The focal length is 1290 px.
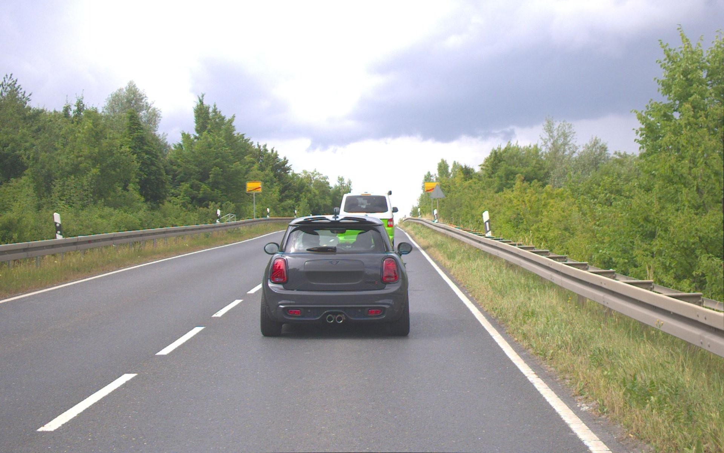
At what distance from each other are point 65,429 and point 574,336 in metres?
5.96

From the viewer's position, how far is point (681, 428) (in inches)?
319

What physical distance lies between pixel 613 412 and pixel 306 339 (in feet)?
19.6

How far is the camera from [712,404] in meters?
9.01

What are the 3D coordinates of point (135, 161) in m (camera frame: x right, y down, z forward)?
(-8.68, -2.33, 50.03)

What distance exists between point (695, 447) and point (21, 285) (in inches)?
647

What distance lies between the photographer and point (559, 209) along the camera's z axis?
41.0 metres

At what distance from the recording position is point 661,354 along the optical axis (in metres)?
10.9

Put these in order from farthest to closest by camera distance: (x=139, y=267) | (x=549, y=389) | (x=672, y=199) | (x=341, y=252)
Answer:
(x=139, y=267) → (x=672, y=199) → (x=341, y=252) → (x=549, y=389)

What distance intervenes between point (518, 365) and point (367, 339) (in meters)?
2.54

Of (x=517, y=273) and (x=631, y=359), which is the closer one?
(x=631, y=359)

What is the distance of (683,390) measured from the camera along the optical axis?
352 inches

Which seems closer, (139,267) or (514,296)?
(514,296)

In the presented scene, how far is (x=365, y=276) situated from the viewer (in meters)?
14.5

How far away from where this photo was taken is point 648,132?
22.1 metres

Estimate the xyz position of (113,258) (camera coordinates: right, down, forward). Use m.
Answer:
(-5.81, 0.84, 30.54)

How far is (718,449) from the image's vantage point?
7573 mm

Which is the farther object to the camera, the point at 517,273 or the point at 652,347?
the point at 517,273

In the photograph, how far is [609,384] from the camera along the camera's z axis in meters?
10.2

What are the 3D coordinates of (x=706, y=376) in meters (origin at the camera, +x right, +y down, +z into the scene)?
(2.69, 1.19, 10.00)

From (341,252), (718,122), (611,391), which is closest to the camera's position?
(611,391)

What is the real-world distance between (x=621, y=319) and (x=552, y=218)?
27.2 m

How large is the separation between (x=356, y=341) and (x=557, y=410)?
17.0 ft
